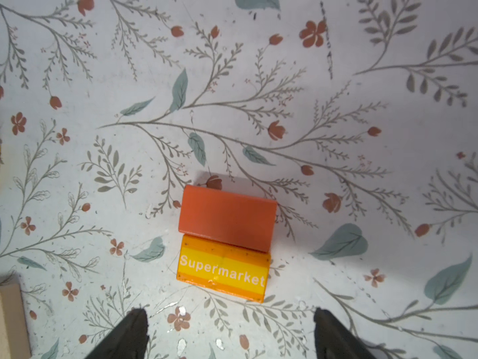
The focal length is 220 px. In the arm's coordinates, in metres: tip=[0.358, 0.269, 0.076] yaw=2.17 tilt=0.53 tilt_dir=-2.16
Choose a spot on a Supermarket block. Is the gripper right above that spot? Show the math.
Supermarket block: at (223, 270)
Going straight down, the gripper lands at: (244, 285)
Offset right in the image ≈ -0.014 m
Offset up in the image ≈ 0.008 m
Image right, in the arm's axes = (cos(yaw), sin(yaw)) = (cos(2.17), sin(2.17)) = (-0.564, 0.826)
Image up, in the arm's axes = (-sin(yaw), cos(yaw)) = (-0.826, -0.564)
Move = offset right · image right + offset up · image up = -0.014 · (-0.564, 0.826) + 0.008 · (-0.826, -0.564) = (0.001, -0.016) m
Goal = tip + move = (0.358, 0.269) + (0.001, -0.016) = (0.359, 0.253) m
Distance to move = √(0.001² + (-0.016)²) = 0.016 m
Lined up (within 0.02 m)? 0.016 < 0.02, so yes
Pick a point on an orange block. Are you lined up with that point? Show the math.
Orange block: at (226, 217)
Going straight down, the gripper lands at: (244, 285)
Offset right in the image ≈ -0.011 m
Offset up in the image ≈ 0.039 m
Image right, in the arm's axes = (cos(yaw), sin(yaw)) = (cos(2.17), sin(2.17)) = (-0.564, 0.826)
Image up, in the arm's axes = (-sin(yaw), cos(yaw)) = (-0.826, -0.564)
Move = offset right · image right + offset up · image up = -0.011 · (-0.564, 0.826) + 0.039 · (-0.826, -0.564) = (-0.026, -0.031) m
Goal = tip + move = (0.358, 0.269) + (-0.026, -0.031) = (0.332, 0.238) m
Distance to move = √((-0.026)² + (-0.031)²) = 0.040 m
Lined up (within 0.02 m)? 0.040 ≥ 0.02, so no
